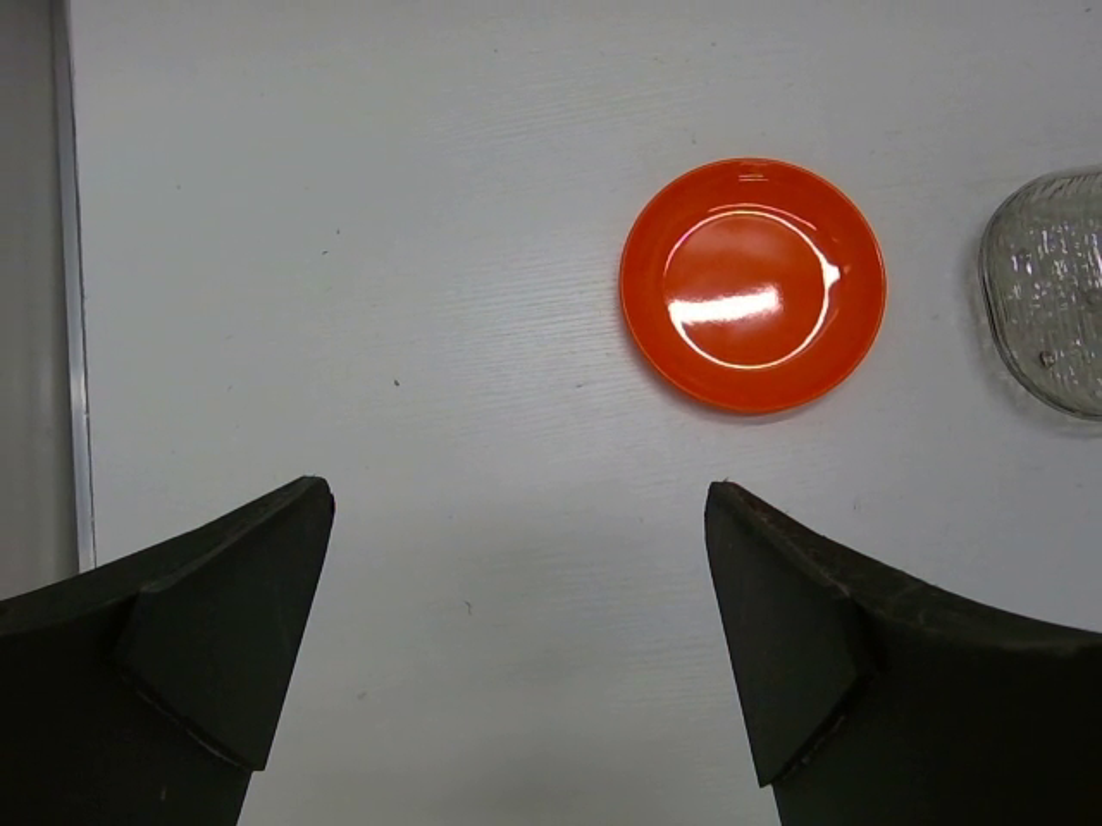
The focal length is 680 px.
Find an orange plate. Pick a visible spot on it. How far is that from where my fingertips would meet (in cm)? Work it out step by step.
Where the fingertips would meet: pixel (513, 495), depth ≈ 14.9 cm
Orange plate: pixel (753, 284), depth ≈ 39.7 cm
Ahead = object depth − fingertip depth = 39.7 − 14.9 = 24.8 cm
Right of the fingertips ≈ 13.2 cm
Down from the fingertips ≈ -9.6 cm
Total distance = √(ahead² + right² + down²) = √(24.8² + 13.2² + (-9.6)²) = 29.7 cm
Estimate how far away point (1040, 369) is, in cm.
37.5
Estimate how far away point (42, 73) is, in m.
0.481
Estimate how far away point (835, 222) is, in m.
0.393
